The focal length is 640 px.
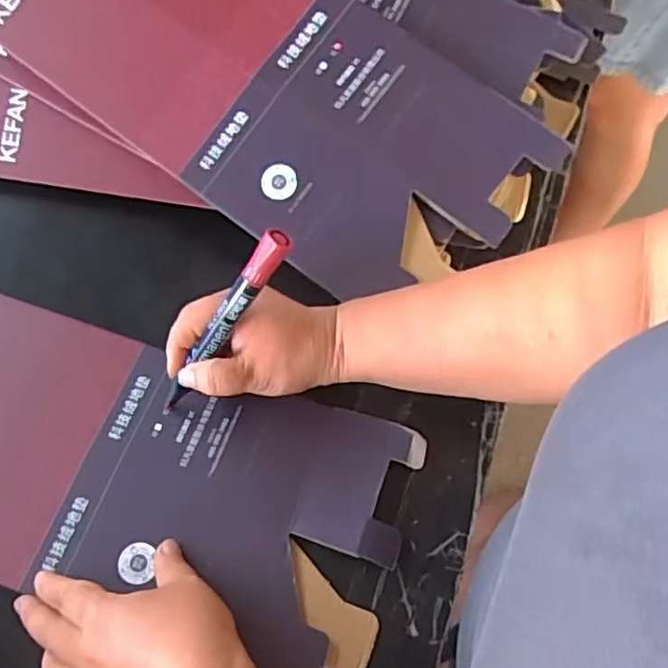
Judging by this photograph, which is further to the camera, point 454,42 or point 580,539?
point 454,42

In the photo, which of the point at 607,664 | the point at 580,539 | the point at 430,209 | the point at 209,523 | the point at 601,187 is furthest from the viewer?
the point at 601,187

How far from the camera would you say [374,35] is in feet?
1.724

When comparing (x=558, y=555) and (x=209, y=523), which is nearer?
(x=558, y=555)

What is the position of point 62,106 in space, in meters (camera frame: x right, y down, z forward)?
(-0.231, -0.191, 0.551)

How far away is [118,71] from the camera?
0.526 m

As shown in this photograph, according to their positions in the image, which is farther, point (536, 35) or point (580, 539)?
point (536, 35)

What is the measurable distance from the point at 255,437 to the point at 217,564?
0.304 feet

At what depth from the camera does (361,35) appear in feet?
1.721

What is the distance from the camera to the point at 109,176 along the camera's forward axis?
0.543 meters

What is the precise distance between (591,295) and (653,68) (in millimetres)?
854

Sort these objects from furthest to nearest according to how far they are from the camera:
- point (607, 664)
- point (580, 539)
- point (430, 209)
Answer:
point (430, 209) → point (580, 539) → point (607, 664)

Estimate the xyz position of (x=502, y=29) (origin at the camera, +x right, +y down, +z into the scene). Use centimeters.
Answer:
(12.8, -23.2, 53.7)

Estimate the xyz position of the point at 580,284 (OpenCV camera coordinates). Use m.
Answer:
(0.135, -0.026, 0.374)

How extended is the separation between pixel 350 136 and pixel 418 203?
2.94 inches

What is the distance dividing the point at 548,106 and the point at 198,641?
0.521 meters

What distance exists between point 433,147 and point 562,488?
34.0cm

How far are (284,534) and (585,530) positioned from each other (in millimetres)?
244

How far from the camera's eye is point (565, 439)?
0.259 metres

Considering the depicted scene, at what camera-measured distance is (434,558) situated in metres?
0.422

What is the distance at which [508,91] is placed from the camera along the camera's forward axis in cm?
52.9

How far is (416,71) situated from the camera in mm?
523

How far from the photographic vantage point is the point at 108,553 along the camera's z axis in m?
0.404
